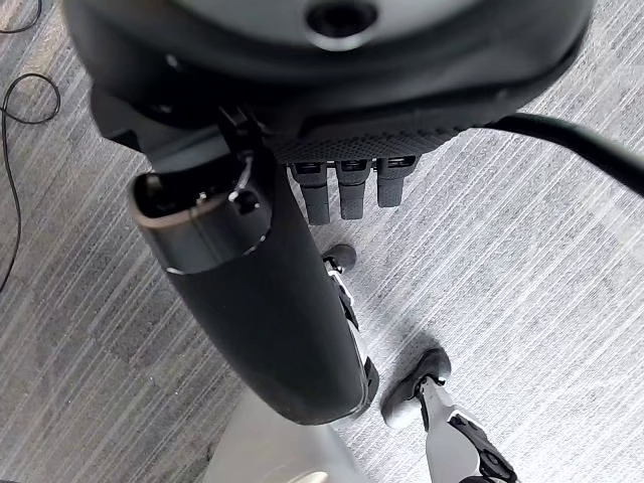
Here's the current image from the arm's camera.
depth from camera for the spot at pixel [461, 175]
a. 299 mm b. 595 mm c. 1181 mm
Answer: b
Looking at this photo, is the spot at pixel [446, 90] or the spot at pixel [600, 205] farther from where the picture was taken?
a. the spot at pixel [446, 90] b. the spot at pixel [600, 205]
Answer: b
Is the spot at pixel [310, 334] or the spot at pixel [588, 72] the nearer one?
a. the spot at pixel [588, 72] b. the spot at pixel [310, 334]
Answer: b
